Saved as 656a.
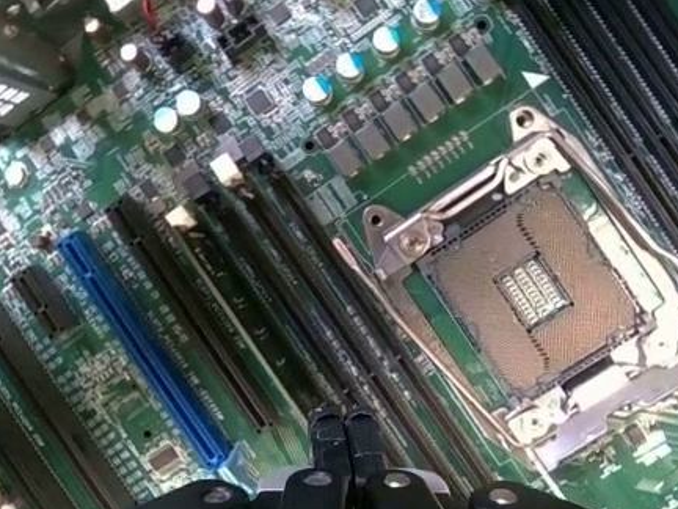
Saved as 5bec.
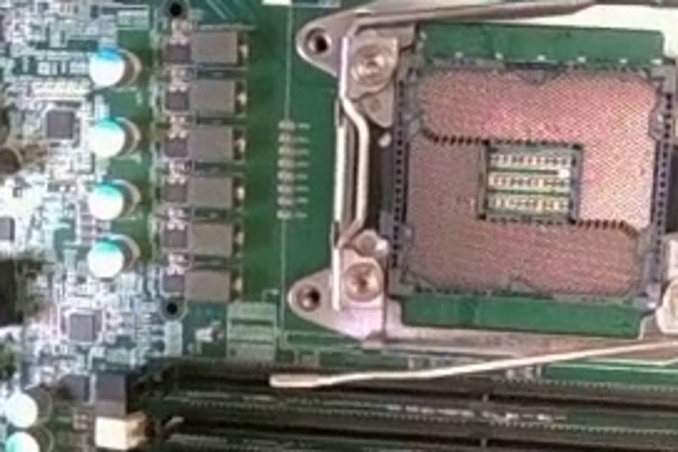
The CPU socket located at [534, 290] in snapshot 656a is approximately 7.7 centimetres in width.
